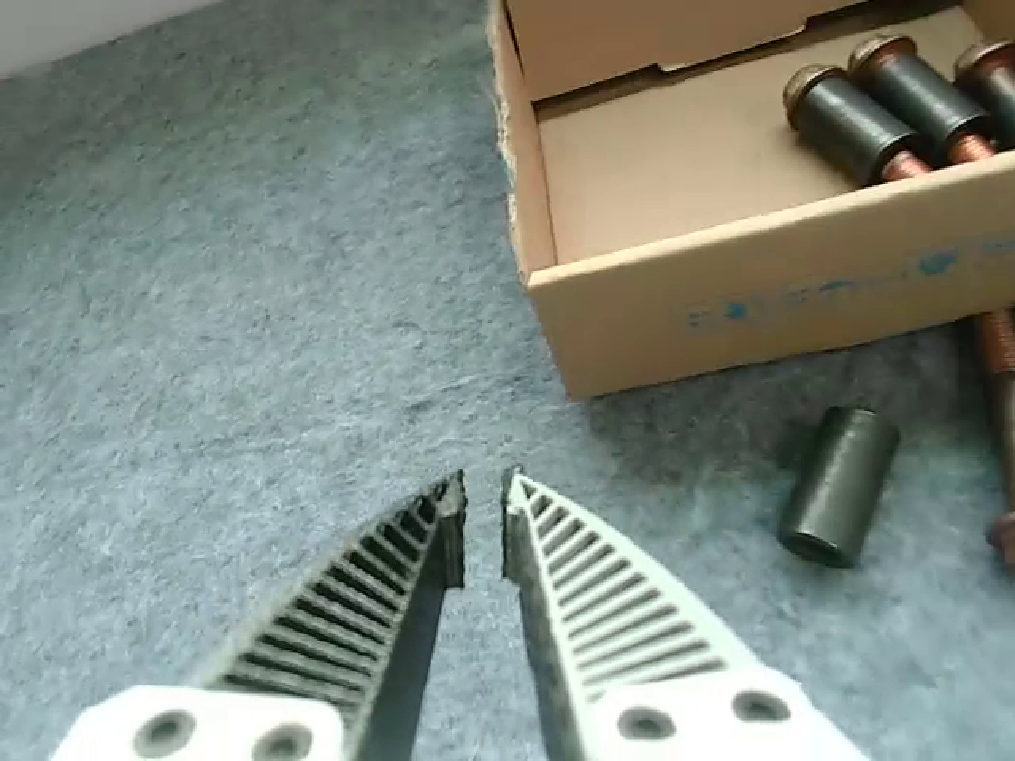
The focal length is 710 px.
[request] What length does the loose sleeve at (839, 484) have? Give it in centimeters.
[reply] 3.8 cm
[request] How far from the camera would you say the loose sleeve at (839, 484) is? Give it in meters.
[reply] 0.162 m
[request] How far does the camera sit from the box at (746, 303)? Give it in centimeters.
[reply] 16.9 cm
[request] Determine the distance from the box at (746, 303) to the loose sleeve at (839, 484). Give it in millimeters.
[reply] 46 mm
